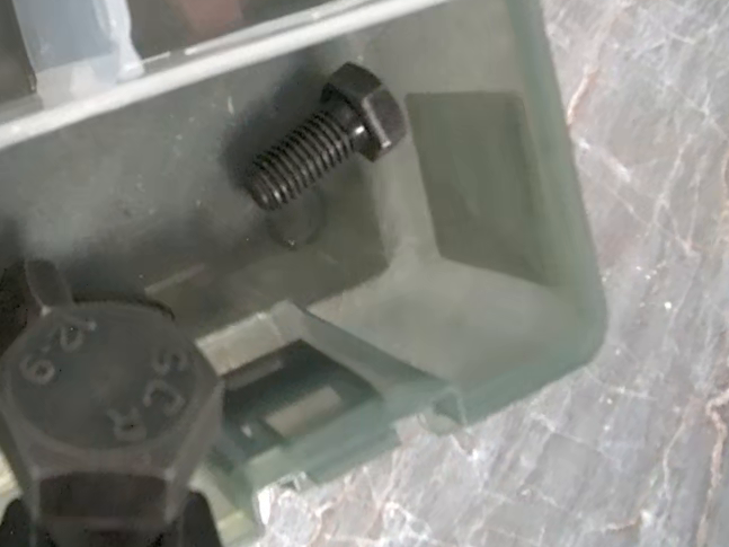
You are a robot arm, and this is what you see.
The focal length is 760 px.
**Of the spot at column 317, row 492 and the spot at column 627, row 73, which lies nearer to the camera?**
That's the spot at column 317, row 492.

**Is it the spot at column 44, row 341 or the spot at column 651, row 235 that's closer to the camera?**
I'd say the spot at column 44, row 341.

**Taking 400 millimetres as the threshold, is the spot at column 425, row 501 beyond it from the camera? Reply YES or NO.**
NO.

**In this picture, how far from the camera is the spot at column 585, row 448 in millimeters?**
That's 232 millimetres.

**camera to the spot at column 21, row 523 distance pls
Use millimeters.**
The depth is 85 millimetres.

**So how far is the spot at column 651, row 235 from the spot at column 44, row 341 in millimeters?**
Somewhere around 184 millimetres.

